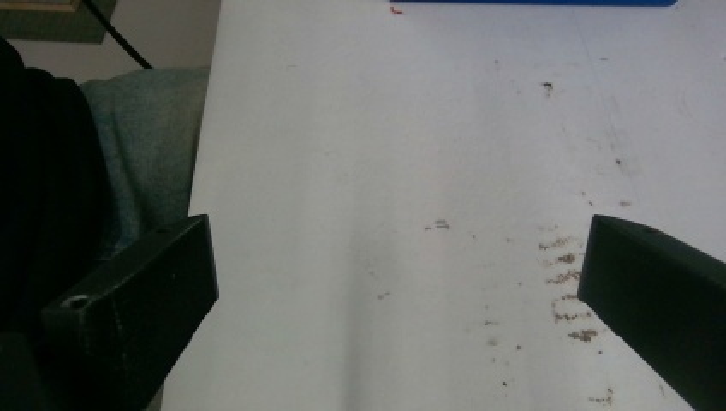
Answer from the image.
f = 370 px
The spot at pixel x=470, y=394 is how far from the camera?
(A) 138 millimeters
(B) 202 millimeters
B
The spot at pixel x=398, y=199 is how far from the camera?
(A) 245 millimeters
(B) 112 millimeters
A
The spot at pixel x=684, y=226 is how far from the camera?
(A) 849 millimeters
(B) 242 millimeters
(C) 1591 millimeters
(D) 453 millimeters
B
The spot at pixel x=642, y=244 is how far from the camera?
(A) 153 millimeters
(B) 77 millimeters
B
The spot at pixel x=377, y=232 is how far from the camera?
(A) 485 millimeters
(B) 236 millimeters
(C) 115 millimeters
B
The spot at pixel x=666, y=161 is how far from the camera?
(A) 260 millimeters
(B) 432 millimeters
A
